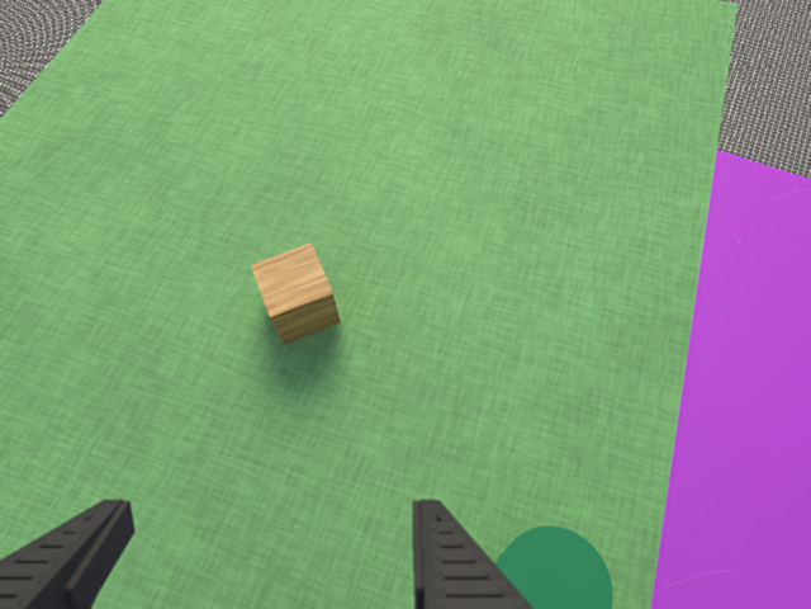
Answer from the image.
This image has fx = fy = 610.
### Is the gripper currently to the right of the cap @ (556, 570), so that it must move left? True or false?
False

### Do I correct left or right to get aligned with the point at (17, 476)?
Left

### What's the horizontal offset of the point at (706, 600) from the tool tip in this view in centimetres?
Right 13.4 centimeters

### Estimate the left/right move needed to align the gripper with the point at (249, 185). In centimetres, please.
Left 4.3 centimeters

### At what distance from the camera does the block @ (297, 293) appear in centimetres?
23.9 centimeters

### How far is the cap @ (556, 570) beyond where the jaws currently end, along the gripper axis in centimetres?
3.0 centimeters

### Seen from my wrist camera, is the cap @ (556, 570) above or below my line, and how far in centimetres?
Down 4.5 centimeters

